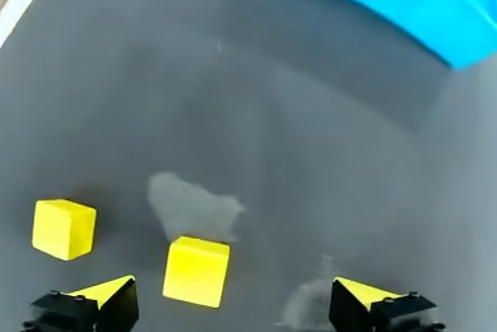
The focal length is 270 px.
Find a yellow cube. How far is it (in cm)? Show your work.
Location: (196, 261)
Opposite edges: (167, 265), (225, 276)
Size in the image = sqrt((225 - 167)**2 + (276 - 265)**2) = 59 px
Actual size ~ 3.0 cm
Depth = focal length * actual size / size in the image = 270 * 3.0 / 59 = 13.7 cm
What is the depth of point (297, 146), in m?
0.163
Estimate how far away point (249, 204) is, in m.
0.162
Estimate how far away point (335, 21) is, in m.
0.166
